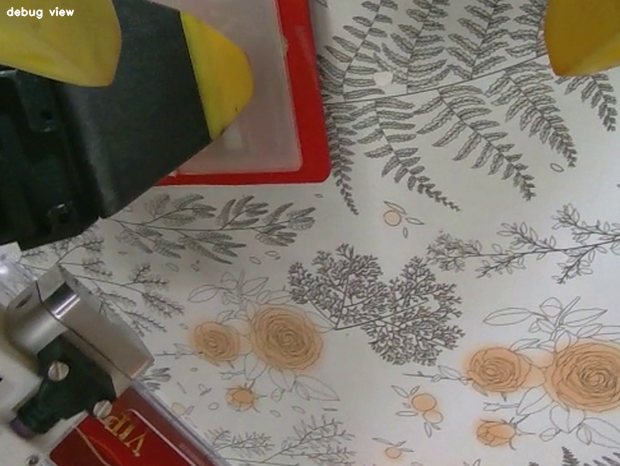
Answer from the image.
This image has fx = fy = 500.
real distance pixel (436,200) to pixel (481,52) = 5.9 centimeters.
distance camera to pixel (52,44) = 7.7 centimeters.
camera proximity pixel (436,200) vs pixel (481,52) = Pixel (481,52).
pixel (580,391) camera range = 22.0 centimeters.
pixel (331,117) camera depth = 20.4 centimeters.
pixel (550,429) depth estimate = 23.3 centimeters.
